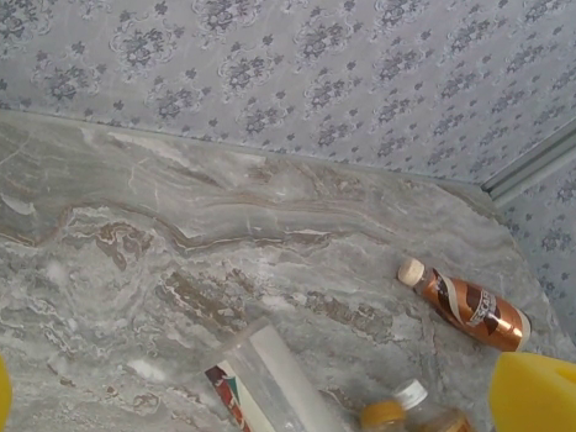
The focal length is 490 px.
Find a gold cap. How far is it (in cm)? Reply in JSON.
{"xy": [381, 412], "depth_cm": 45.0}
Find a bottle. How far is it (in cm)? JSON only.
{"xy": [464, 303], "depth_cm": 57.7}
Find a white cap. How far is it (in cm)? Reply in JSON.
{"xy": [410, 394], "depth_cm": 46.0}
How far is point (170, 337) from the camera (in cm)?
42.1
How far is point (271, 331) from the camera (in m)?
0.445
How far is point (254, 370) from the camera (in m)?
0.407
